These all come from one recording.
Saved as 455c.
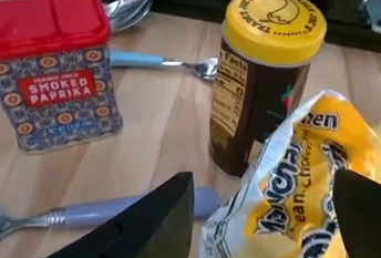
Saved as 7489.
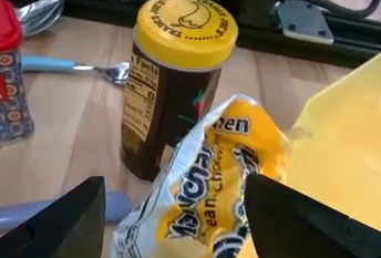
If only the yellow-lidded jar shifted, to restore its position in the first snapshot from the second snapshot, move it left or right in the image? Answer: Right.
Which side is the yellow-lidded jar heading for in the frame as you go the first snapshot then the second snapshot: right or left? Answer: Left.
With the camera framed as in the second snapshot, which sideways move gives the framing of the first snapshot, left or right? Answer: Left.
